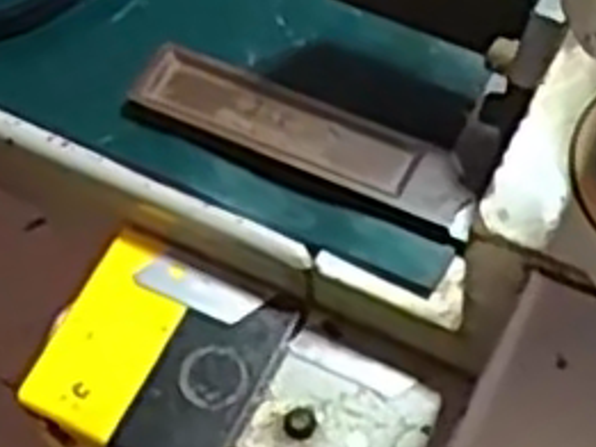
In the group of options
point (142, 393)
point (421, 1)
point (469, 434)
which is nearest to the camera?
point (469, 434)

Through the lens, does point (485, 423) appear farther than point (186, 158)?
No

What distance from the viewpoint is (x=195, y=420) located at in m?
0.44

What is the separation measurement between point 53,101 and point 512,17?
0.17m

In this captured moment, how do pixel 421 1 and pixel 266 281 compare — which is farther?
pixel 266 281

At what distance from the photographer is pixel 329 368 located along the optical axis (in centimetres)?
44.0

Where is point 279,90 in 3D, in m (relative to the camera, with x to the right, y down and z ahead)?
(-0.006, -0.044, 0.440)

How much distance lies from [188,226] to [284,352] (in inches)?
2.14

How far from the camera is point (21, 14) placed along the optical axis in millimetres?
475

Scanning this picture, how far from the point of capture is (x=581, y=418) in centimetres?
32.5

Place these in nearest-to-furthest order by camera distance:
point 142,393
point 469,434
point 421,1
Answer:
point 469,434 → point 421,1 → point 142,393

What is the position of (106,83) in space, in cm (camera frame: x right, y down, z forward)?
(-6.6, -4.9, 46.5)

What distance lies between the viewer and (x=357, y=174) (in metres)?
0.43

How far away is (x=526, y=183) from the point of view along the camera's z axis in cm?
35.0

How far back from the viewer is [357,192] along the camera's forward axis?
0.43 metres

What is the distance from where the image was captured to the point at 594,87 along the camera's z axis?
36.7 centimetres

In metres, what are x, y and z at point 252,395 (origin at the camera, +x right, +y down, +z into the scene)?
(-0.015, 0.055, 0.436)

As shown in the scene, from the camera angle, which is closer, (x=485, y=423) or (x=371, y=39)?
(x=485, y=423)

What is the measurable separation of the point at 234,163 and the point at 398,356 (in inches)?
3.27

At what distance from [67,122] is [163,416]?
0.340 feet

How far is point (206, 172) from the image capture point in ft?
1.47

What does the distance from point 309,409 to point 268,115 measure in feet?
0.31
